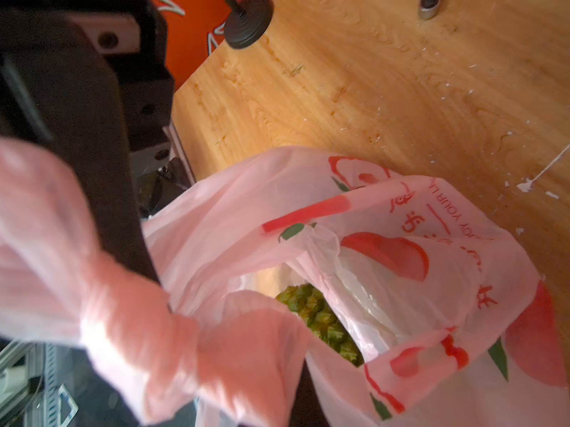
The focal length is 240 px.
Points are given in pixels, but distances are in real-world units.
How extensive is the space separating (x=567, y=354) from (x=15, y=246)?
0.355 m

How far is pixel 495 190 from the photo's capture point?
25.5cm

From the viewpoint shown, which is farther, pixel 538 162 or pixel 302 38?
pixel 302 38

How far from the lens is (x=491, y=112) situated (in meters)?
0.273

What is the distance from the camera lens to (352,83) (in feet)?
1.179

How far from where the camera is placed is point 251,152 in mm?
413

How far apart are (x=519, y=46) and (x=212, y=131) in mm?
461

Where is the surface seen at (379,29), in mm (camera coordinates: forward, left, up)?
(361, -145, 263)

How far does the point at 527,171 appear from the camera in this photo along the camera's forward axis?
9.72 inches

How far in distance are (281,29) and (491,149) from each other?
1.317ft

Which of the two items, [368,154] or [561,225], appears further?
[368,154]

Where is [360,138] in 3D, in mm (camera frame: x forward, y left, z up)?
(333, -105, 98)

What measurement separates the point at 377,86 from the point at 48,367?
81.8 centimetres

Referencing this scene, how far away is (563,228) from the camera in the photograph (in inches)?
8.92

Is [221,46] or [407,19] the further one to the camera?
[221,46]

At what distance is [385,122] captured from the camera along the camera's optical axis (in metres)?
0.323

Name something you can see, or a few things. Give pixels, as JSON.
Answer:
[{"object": "twisted pink wad", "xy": [178, 333]}, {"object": "bag", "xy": [411, 266]}]

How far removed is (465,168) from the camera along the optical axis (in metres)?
0.272
